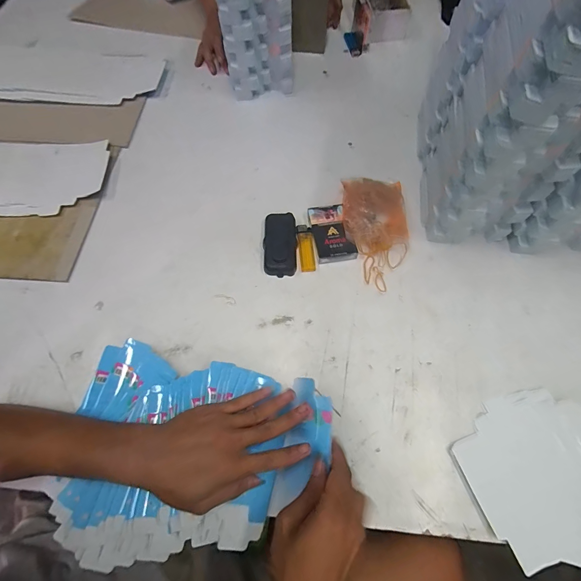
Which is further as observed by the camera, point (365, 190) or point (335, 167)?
point (335, 167)

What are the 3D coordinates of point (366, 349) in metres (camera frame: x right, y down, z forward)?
(0.105, 0.081, 0.433)

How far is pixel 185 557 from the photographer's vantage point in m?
0.423

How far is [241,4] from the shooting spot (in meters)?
0.501

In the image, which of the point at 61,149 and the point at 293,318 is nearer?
the point at 293,318

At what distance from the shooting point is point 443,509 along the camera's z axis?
35.0cm

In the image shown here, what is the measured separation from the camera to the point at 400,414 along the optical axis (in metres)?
0.397

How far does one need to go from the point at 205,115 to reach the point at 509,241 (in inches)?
24.13

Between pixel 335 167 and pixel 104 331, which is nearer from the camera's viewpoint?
pixel 104 331

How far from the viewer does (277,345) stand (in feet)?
1.428

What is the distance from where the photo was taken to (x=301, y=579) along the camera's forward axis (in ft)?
0.842

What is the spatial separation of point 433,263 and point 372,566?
42.3 cm

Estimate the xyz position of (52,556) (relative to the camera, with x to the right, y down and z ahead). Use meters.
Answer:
(-0.279, 0.312, 0.365)

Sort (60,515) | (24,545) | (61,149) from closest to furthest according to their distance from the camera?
1. (60,515)
2. (24,545)
3. (61,149)

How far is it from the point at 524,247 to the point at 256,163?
1.520ft

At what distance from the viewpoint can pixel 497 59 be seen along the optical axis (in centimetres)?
32.6

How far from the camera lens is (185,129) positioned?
625 mm

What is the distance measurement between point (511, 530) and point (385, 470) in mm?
140

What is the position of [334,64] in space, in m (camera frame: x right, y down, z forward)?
(0.098, -0.498, 0.687)

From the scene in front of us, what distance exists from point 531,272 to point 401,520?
388 mm

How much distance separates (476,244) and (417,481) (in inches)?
14.01

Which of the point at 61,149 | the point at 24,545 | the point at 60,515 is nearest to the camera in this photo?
the point at 60,515

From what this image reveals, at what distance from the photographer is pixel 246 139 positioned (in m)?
0.602
